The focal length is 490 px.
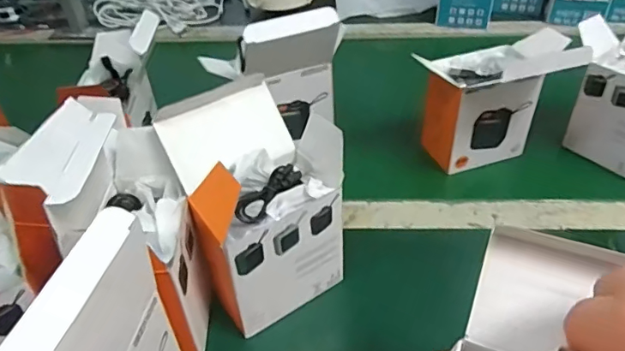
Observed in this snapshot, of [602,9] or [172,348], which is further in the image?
[602,9]

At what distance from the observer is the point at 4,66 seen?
3.332 ft

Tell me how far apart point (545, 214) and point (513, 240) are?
25.3 centimetres

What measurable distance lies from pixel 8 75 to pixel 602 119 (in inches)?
42.73

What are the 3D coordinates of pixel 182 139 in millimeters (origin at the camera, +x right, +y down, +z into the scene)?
(-97, -27, 367)

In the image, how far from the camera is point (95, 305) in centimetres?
23.2

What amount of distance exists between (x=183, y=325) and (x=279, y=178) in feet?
0.42

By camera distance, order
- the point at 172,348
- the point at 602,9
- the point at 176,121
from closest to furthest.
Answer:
the point at 172,348 → the point at 176,121 → the point at 602,9

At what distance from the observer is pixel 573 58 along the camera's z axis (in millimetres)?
437

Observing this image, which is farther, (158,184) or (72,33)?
(72,33)

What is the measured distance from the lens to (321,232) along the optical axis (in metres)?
0.38

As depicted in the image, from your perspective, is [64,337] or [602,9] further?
[602,9]

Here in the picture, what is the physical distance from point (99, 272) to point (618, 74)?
49.9 cm

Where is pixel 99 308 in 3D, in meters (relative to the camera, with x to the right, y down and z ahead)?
(-0.101, 0.064, 0.236)

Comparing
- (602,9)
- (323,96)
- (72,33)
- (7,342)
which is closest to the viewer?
(7,342)

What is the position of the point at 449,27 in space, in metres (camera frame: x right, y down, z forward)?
(0.228, -0.246, 0.807)

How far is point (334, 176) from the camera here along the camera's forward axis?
0.36 m

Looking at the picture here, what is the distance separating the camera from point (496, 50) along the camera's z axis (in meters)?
0.53

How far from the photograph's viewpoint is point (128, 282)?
0.859 ft

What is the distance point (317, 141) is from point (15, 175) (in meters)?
0.21

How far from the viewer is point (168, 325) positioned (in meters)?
0.32

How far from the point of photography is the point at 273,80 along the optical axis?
51.2cm

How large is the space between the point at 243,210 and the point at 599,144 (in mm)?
406
